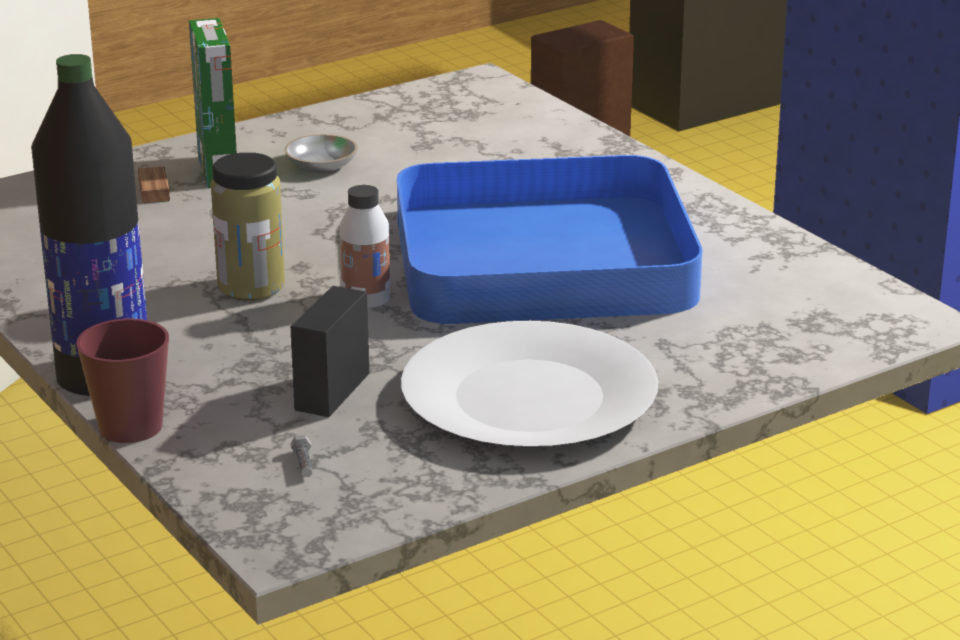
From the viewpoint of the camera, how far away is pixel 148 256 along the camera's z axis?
220.2 centimetres

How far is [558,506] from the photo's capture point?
1.808 meters

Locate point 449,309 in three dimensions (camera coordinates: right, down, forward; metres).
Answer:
(-0.030, -0.010, 2.058)

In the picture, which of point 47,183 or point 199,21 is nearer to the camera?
point 47,183

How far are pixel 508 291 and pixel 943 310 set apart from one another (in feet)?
1.418

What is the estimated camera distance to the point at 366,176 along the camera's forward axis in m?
2.386

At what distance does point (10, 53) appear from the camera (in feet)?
10.962

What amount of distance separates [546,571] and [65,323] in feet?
4.154

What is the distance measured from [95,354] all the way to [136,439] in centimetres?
8.5

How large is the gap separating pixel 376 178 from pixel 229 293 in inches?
13.09

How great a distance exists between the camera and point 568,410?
1.906 metres

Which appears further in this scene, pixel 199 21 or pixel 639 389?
pixel 199 21

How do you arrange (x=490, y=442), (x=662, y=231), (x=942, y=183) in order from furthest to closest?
(x=942, y=183) → (x=662, y=231) → (x=490, y=442)

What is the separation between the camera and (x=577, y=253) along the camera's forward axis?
219.9 cm

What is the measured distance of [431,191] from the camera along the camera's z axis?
7.545ft

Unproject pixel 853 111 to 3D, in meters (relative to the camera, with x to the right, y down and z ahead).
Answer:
(0.598, -0.334, 3.383)

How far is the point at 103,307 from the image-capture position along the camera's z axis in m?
1.900
